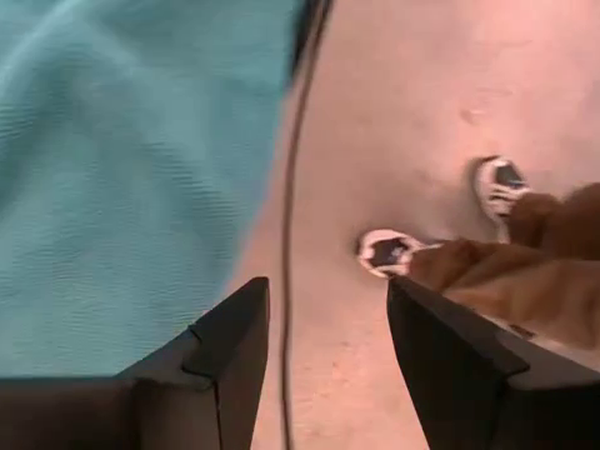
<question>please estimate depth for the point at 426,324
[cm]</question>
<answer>8</answer>
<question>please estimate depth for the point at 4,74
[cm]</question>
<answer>9</answer>
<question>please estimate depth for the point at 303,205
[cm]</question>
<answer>80</answer>
